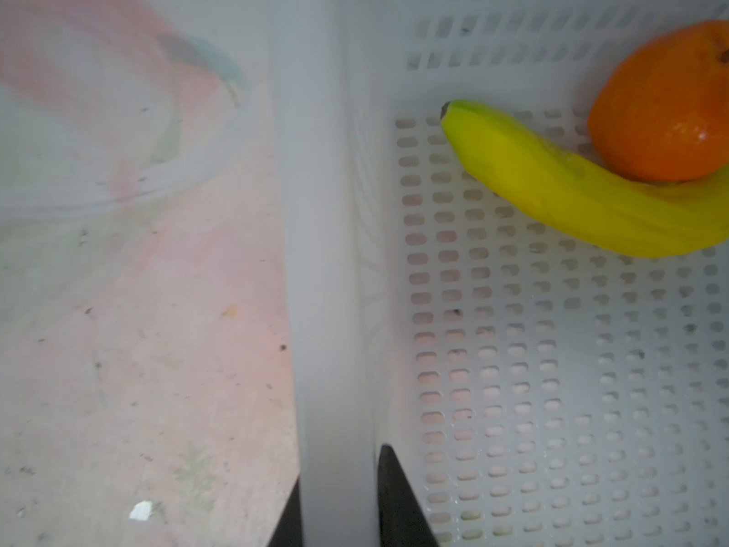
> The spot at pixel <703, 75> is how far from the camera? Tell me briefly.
Somewhere near 13.1cm.
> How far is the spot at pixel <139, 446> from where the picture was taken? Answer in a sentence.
The spot at pixel <139, 446> sits about 14.9cm away.
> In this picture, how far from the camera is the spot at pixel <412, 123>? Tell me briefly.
About 16.9cm from the camera.
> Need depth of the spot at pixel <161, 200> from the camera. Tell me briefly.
About 15.8cm.
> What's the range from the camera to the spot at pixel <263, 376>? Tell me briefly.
Maybe 15.7cm.
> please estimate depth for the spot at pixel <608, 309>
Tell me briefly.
17.1cm.
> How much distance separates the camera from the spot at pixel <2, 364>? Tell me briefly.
Roughly 14.5cm from the viewpoint.
